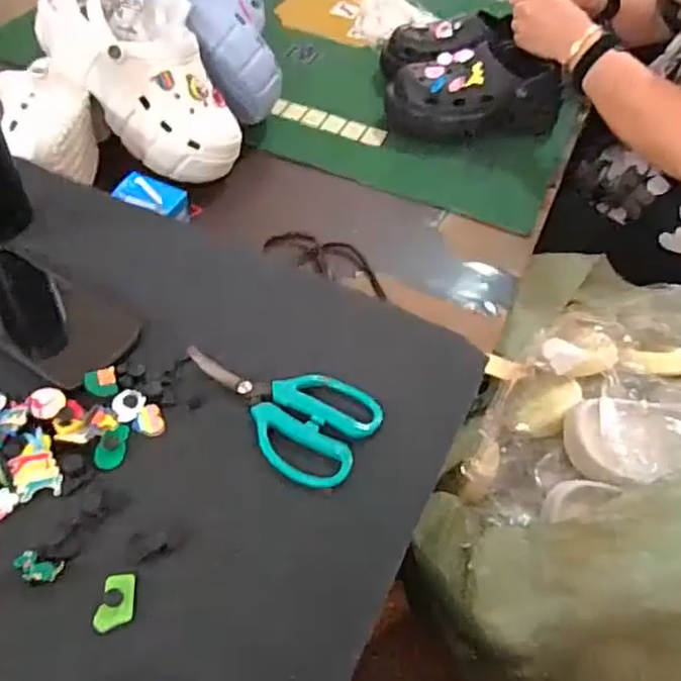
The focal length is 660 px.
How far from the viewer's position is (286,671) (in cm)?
41.2

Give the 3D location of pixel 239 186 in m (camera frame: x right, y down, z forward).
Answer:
(-0.124, -0.191, 0.815)

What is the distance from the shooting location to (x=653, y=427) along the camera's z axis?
0.611 metres

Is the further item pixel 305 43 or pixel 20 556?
pixel 305 43

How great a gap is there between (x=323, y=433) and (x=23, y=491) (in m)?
0.204

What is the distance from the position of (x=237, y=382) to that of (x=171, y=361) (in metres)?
0.058

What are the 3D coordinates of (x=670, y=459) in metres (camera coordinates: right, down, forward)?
(0.300, 0.108, 0.599)

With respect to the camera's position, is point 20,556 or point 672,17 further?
point 672,17

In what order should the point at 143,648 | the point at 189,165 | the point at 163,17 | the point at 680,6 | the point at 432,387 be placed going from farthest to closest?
1. the point at 680,6
2. the point at 189,165
3. the point at 163,17
4. the point at 432,387
5. the point at 143,648

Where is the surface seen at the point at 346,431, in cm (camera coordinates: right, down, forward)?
(0.4, 6.6, 47.9)

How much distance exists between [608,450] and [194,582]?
0.399 meters

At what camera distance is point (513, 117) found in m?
0.906

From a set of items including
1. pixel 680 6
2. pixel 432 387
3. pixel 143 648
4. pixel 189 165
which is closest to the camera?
pixel 143 648

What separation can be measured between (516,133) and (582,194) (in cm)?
22.1

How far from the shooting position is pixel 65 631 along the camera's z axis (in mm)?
381

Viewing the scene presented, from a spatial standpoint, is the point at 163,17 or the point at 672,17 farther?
the point at 672,17

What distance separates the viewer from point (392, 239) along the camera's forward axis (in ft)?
2.624

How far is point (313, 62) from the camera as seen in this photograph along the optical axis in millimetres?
1042

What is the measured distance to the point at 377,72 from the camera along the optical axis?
1036mm

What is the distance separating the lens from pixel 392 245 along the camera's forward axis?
79.9cm

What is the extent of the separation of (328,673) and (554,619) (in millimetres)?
222

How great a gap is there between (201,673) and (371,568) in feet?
0.432

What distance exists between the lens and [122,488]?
44.3 centimetres
